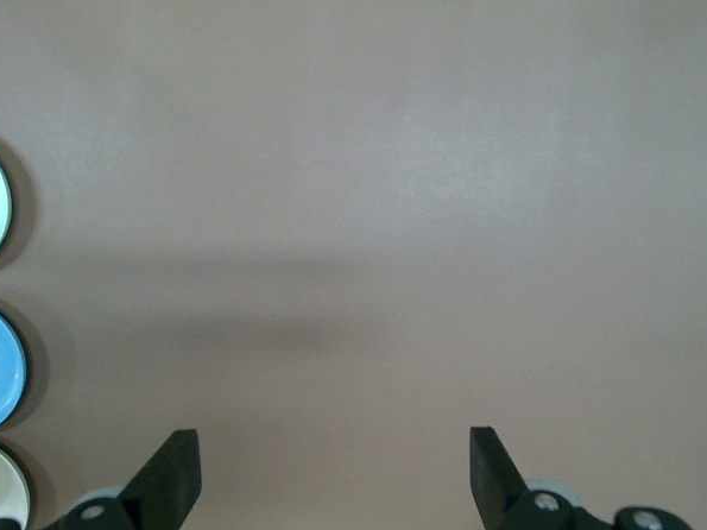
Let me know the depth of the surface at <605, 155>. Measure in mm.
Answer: 560
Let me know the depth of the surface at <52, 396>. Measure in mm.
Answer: 633
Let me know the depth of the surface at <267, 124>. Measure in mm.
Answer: 577
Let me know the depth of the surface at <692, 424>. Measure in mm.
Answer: 595
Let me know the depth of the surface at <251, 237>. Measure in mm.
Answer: 594
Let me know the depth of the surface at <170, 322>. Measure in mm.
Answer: 613
